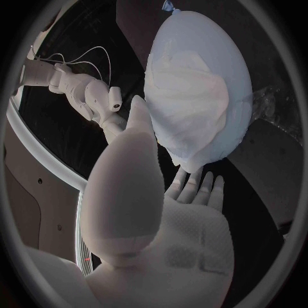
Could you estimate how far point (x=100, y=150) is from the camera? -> about 996 mm
